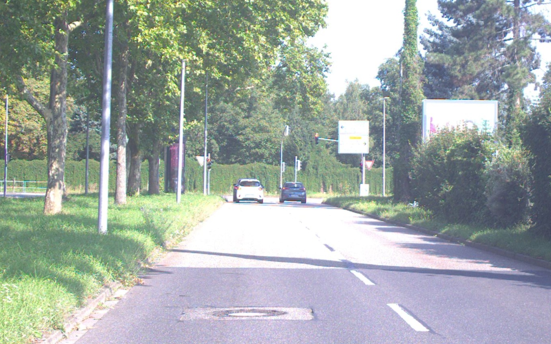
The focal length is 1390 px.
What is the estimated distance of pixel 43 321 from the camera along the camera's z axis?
40.0ft

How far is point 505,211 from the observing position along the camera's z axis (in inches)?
1345

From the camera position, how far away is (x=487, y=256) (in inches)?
1106

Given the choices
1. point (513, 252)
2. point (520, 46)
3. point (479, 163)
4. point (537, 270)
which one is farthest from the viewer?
point (520, 46)

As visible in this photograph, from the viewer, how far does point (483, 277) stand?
21.6 metres

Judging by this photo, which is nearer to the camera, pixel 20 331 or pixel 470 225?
pixel 20 331

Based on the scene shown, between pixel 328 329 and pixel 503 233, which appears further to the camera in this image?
pixel 503 233

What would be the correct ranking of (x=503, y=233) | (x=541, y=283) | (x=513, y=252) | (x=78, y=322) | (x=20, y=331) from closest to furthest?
(x=20, y=331), (x=78, y=322), (x=541, y=283), (x=513, y=252), (x=503, y=233)

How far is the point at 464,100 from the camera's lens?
7010cm

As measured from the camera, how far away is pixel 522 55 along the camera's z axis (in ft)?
256

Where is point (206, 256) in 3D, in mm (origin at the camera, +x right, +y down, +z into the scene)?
(-1303, 1604, 26426)

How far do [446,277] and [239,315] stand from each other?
6667mm

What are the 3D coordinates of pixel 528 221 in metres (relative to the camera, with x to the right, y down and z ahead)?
(6.09, 1.18, 33.30)

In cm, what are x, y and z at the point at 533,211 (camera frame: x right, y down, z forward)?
(618, 95, 3324)

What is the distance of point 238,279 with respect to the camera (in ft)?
67.9

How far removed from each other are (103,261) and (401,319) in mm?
5210

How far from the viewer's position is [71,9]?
31562mm

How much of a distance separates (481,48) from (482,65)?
1.20m

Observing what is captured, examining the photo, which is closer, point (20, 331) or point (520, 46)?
point (20, 331)

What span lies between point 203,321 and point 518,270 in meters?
10.1

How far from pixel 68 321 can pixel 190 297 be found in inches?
195

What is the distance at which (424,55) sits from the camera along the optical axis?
236 ft

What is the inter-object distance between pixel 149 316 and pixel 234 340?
7.23 ft
